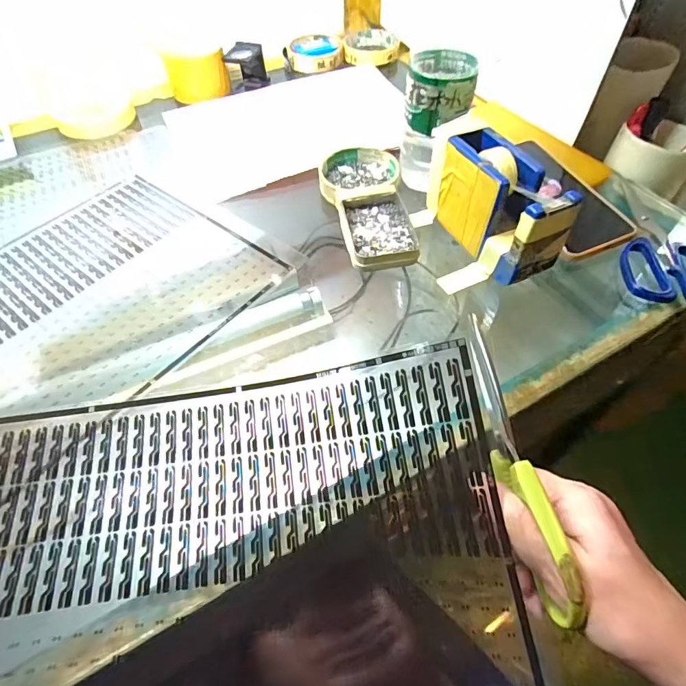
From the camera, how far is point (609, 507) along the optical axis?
0.225 meters

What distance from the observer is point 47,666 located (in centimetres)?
22.2

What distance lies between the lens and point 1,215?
44.8 cm

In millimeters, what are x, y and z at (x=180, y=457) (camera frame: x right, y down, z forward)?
(-129, 91, 342)

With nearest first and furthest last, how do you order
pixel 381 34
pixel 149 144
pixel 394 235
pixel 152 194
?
pixel 394 235 → pixel 152 194 → pixel 149 144 → pixel 381 34

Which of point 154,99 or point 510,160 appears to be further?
point 154,99

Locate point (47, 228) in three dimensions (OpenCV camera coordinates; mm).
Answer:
(-295, -115, 433)

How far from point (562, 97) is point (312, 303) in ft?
1.193

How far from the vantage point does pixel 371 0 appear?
67.7cm

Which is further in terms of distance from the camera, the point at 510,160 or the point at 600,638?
the point at 510,160

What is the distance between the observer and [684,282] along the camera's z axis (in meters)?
0.367

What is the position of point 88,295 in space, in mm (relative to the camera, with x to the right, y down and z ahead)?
(-222, -42, 378)

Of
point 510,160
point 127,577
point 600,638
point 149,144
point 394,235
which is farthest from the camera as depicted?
point 149,144

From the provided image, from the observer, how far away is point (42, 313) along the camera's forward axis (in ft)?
1.199

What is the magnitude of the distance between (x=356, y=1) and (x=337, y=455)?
2.380 ft

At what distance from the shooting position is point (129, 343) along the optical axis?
0.345m

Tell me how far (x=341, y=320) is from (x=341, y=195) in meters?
0.185

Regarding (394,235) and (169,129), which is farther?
(169,129)

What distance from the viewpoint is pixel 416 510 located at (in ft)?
0.967

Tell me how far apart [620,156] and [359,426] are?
1.381 feet

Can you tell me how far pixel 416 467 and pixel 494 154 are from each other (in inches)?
9.91

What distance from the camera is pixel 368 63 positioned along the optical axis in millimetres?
637

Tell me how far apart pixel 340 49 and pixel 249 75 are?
0.463 feet
